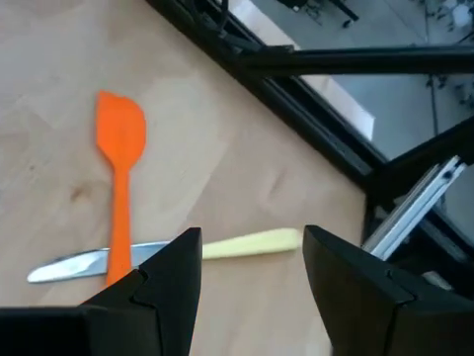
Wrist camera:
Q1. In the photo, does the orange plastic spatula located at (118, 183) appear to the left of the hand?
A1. Yes

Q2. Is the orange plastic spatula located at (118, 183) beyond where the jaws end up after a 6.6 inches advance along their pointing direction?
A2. No

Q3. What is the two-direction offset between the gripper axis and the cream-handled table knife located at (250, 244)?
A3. Go 0.5 inches right and 3.2 inches down.

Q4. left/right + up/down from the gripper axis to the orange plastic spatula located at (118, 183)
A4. You'd move 3.4 inches left and 1.0 inches down.

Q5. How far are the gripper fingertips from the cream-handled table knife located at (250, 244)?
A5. My estimate: 6.1 inches.

